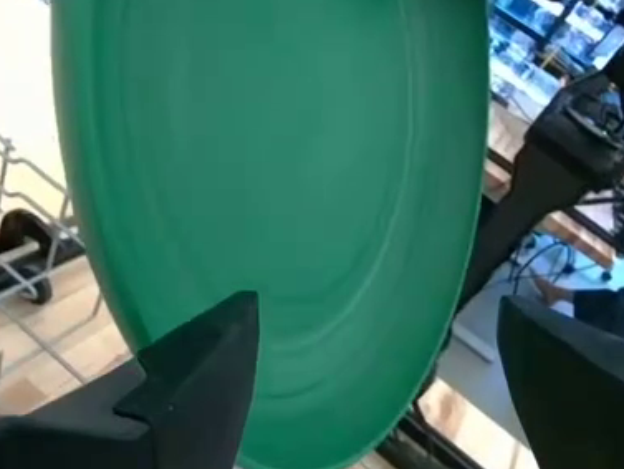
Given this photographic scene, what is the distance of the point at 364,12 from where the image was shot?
9.46 inches

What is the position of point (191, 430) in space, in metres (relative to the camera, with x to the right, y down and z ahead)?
(-0.016, 0.025, 0.070)

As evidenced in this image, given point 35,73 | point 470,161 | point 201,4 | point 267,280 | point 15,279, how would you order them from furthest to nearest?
point 35,73 > point 15,279 > point 470,161 > point 267,280 > point 201,4

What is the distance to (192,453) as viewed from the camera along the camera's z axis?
0.071 m

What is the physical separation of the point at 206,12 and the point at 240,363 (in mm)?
115

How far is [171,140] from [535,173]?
1.339ft

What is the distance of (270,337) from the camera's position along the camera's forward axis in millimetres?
196

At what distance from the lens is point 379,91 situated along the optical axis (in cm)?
25.5

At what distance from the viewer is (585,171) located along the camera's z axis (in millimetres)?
457

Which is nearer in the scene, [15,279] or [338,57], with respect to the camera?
[338,57]

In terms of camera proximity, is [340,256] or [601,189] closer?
[340,256]

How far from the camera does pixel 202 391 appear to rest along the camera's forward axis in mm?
73

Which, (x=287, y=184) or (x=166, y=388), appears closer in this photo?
(x=166, y=388)

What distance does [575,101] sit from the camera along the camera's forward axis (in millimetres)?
470

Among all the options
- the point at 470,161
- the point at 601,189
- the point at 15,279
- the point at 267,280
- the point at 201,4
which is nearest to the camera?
the point at 201,4

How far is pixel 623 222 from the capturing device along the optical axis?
2.021 meters

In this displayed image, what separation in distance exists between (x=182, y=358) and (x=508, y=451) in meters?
0.750

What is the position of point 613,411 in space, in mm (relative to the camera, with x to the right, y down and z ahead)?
(40, 23, 69)

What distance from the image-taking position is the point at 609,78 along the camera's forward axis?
0.452 m

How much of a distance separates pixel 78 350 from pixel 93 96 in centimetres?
51.7

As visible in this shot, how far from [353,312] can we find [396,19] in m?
0.143

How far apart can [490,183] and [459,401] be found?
125.4 centimetres

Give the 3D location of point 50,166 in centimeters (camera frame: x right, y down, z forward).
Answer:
(-35.6, -9.3, 73.7)
